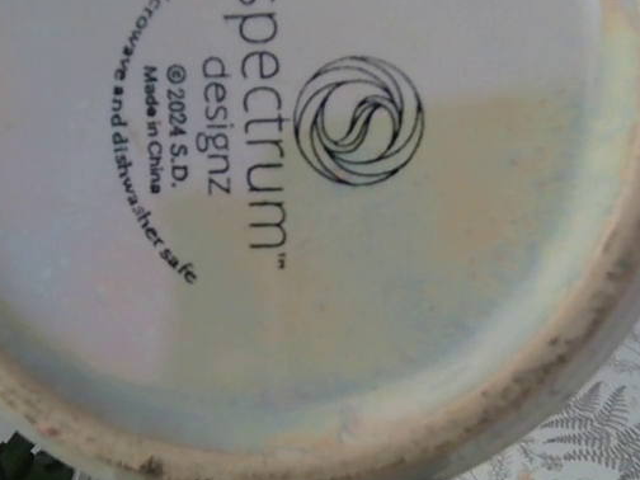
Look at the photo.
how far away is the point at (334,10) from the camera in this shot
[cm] 6.8 cm, roughly.
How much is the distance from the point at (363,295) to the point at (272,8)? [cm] Roughly 3.7 cm.
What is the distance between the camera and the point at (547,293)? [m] Approximately 0.065 m.
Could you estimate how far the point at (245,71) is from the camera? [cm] Roughly 6.7 cm.
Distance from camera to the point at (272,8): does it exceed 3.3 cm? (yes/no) Yes.
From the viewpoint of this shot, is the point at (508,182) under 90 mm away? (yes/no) Yes.
